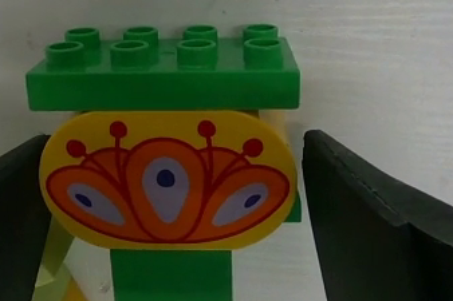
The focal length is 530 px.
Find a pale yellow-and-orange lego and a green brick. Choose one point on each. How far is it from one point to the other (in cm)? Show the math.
Pale yellow-and-orange lego: pixel (164, 179), depth ≈ 12.3 cm
Green brick: pixel (140, 71), depth ≈ 11.9 cm
Offset in the image plane ≈ 2.6 cm
Depth offset = 12.3 − 11.9 = 0.4 cm
Total distance = √(offset in the image plane² + depth offset²) = √(2.6² + 0.4²) = 2.6 cm
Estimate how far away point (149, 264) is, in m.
0.138
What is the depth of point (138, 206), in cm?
12.6
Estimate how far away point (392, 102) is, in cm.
15.1
